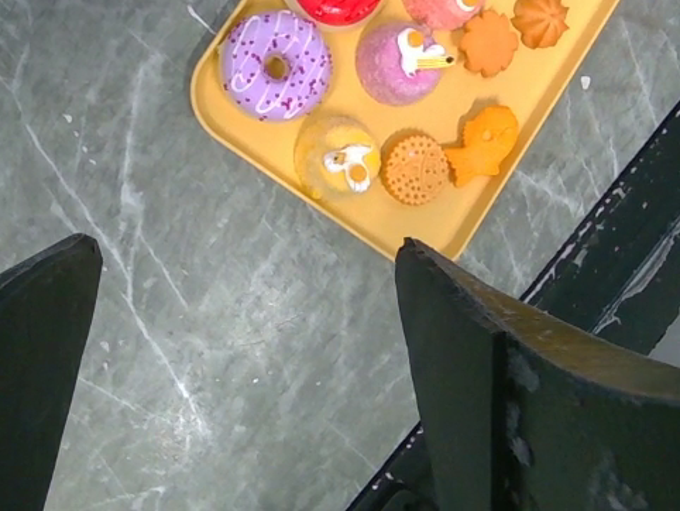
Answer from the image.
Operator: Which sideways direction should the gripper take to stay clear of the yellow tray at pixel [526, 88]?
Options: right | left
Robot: left
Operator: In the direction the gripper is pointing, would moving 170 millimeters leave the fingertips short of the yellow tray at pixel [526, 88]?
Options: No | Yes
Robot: Yes
